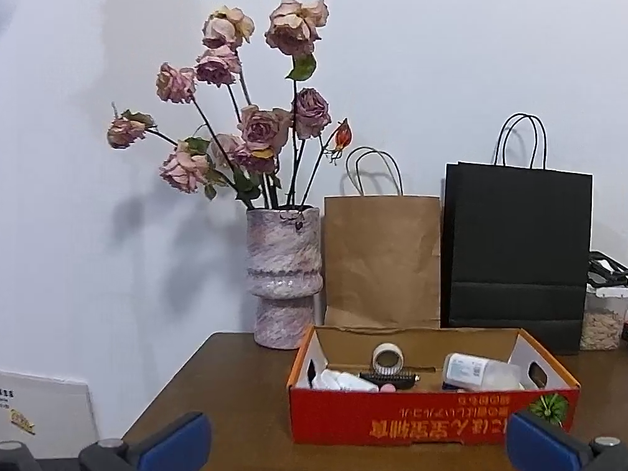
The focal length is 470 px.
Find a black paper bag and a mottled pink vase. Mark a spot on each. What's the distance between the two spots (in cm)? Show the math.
Black paper bag: at (516, 228), depth ≈ 74.3 cm
Mottled pink vase: at (284, 240), depth ≈ 73.2 cm
Gap across the image ≈ 38.3 cm
Depth gap = 74.3 - 73.2 = 1.1 cm
Total distance = sqrt(gap across the image^2 + depth gap^2) = sqrt(38.3^2 + 1.1^2) = 38.3 cm
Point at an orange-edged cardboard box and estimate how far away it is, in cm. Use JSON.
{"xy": [426, 414], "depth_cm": 48.3}
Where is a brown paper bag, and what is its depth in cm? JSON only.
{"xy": [381, 242], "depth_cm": 79.8}
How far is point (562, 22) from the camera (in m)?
0.743
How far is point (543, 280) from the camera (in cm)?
75.7
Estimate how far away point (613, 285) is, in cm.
76.3
